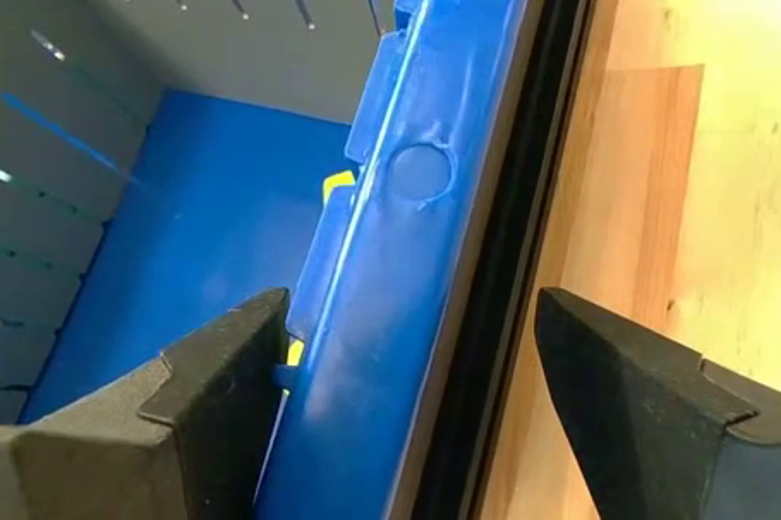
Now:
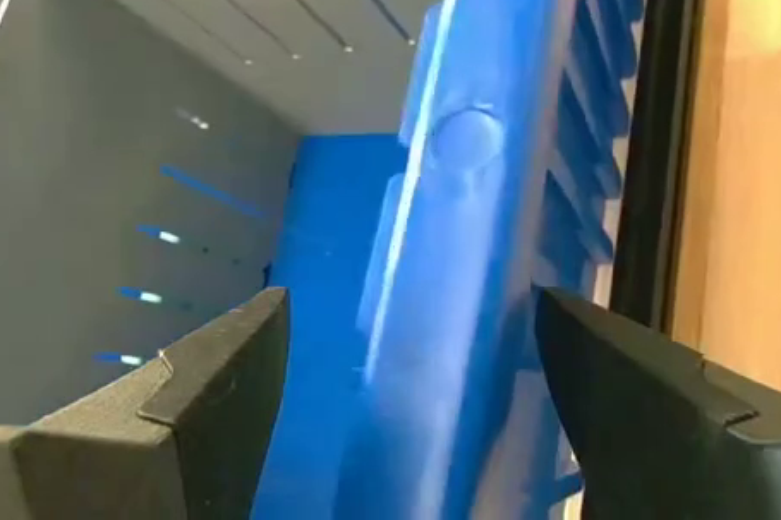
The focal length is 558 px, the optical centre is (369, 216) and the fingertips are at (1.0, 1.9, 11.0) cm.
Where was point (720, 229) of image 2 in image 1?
[579, 230]
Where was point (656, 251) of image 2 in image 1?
[521, 245]
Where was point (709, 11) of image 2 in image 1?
[597, 22]
